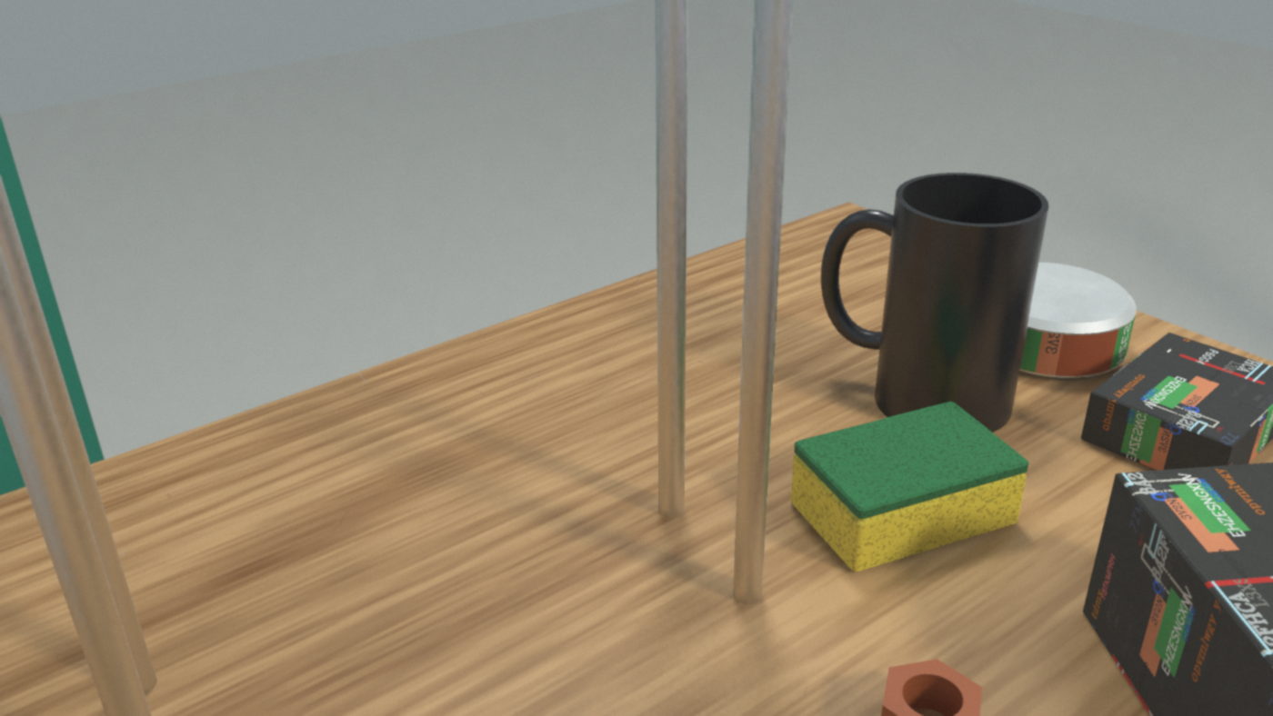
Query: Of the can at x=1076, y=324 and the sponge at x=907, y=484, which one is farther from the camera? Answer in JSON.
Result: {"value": "can"}
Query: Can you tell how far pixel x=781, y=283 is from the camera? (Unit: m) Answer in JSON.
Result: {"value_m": 0.713}
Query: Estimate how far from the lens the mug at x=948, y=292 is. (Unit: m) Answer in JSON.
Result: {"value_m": 0.519}
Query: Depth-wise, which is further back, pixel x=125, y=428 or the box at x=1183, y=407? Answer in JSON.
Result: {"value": "pixel x=125, y=428"}
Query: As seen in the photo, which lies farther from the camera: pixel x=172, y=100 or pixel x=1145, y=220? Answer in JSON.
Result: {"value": "pixel x=172, y=100"}
